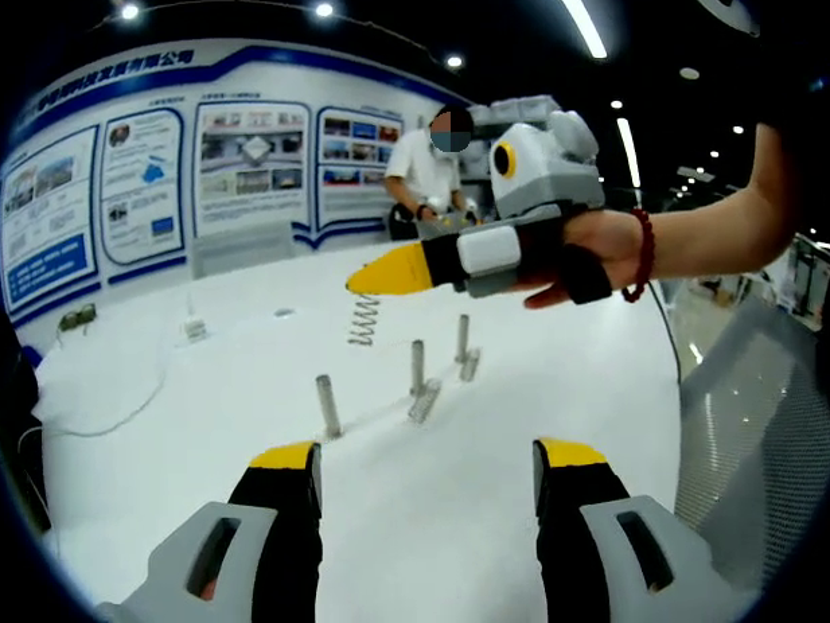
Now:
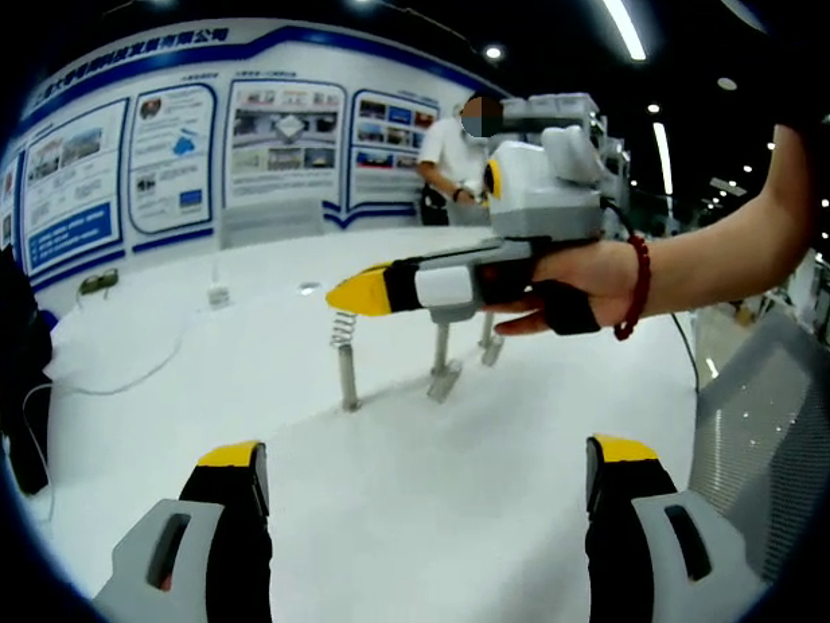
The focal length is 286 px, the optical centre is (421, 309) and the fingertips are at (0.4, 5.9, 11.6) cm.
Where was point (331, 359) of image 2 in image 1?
[312, 388]
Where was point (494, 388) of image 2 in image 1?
[474, 401]
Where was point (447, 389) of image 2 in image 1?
[428, 407]
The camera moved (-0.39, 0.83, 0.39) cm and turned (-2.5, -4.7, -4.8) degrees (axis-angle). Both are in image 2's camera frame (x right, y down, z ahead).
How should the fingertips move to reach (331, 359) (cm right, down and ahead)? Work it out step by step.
In image 1: (312, 388)
Lens distortion: small
Corrected for the turn = (312, 388) rotated by (2.5, 4.7, 4.8) degrees = (334, 365)
Shift in y = 365 - 359 = 6 px, too small to triangulate
Depth by eye ~ 29.2 cm
Right of the camera ~ -9.7 cm
Down from the camera ~ 5.3 cm
From the fingertips = (right, down, depth) - fingertips = (-9.7, 5.3, 29.2) - (0.4, 5.9, 11.6) = (-10.1, -0.6, 17.6) cm
Between the fingers? no
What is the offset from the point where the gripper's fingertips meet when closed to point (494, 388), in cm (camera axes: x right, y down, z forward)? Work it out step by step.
In image 1: (474, 401)
Lens distortion: small
Corrected for the turn = (474, 401) rotated by (2.5, 4.7, 4.8) degrees = (490, 394)
Shift in y = 394 - 388 = 6 px, too small to triangulate
Depth by eye ~ 26.4 cm
Right of the camera ~ 7.0 cm
Down from the camera ~ 7.6 cm
From the fingertips = (right, down, depth) - fingertips = (7.0, 7.6, 26.4) - (0.4, 5.9, 11.6) = (6.6, 1.7, 14.8) cm
Between the fingers? no
